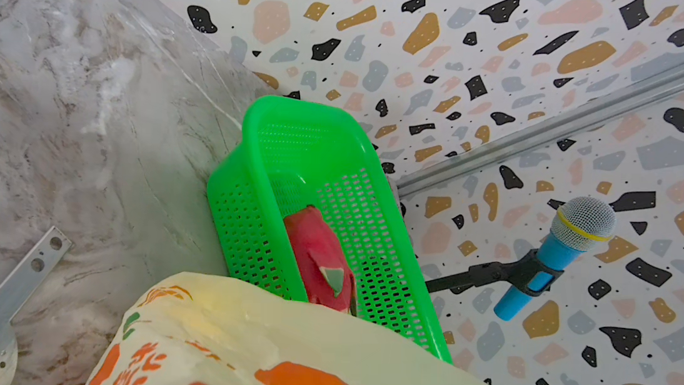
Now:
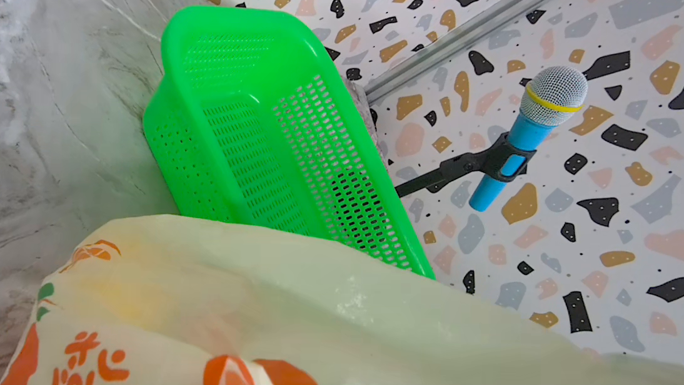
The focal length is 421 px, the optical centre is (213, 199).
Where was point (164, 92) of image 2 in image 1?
[234, 164]
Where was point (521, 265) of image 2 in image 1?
[540, 382]
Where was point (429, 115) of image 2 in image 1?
[457, 218]
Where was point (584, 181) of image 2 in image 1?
[608, 308]
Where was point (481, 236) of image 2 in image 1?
[501, 345]
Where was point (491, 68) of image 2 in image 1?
[521, 184]
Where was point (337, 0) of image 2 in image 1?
[383, 102]
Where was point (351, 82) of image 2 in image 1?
[386, 176]
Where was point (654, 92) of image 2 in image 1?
[679, 234]
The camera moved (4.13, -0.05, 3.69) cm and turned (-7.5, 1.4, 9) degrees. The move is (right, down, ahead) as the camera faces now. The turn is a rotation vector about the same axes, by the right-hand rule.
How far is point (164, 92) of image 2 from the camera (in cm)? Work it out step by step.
Same point in image 1: (234, 164)
Lens distortion: small, but non-square pixels can throw off triangulation
Depth by eye ≈ 34.3 cm
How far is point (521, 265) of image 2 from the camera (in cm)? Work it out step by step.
Same point in image 1: (540, 382)
Lens distortion: small, but non-square pixels can throw off triangulation
Depth by eye ≈ 65.8 cm
